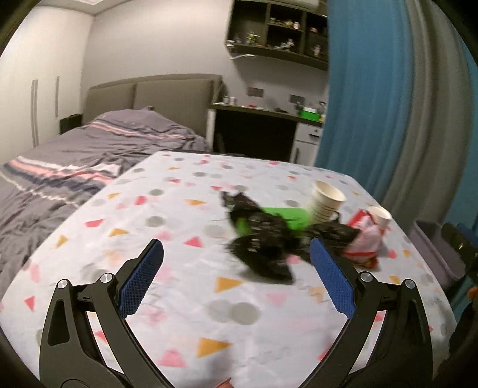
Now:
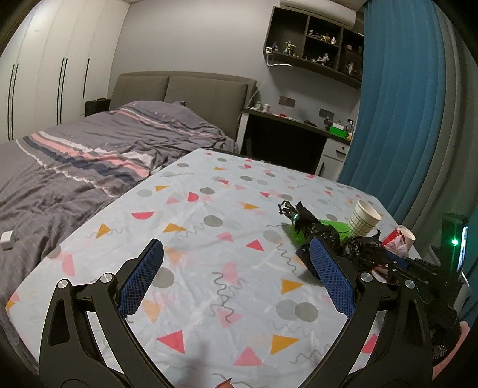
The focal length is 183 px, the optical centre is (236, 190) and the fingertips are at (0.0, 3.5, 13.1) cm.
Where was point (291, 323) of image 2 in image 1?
[223, 326]
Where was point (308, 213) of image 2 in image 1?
[249, 203]
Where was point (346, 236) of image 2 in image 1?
[300, 223]
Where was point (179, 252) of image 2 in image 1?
[118, 254]
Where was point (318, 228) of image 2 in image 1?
[259, 218]
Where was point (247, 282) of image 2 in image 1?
[179, 281]
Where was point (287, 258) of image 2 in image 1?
[228, 253]
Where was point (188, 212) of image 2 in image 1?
[133, 215]
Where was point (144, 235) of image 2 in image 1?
[92, 241]
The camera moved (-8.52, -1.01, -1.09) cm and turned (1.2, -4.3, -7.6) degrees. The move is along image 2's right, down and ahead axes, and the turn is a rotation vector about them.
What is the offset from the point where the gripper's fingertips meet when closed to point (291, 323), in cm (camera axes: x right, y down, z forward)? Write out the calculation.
Same point in image 1: (223, 326)
Lens distortion: too large to triangulate
Depth ≈ 16.2 cm
Right of the camera ≈ 6.3 cm
Down from the camera ≈ 15.4 cm
From the fingertips = (right, down, depth) - fingertips = (6.3, 15.4, 16.2) - (0.0, 3.5, 13.1) = (6.3, 11.9, 3.1) cm
Would closing now pinch that exact spot? no
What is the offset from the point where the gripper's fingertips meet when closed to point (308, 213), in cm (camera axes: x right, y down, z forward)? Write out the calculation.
Same point in image 1: (249, 203)
Lens distortion: too large to triangulate
Depth ≈ 27.2 cm
Right of the camera ≈ 11.4 cm
Down from the camera ≈ 3.7 cm
From the fingertips = (right, down, depth) - fingertips = (11.4, 3.7, 27.2) - (0.0, 3.5, 13.1) = (11.4, 0.2, 14.1) cm
Would closing now pinch that exact spot? no
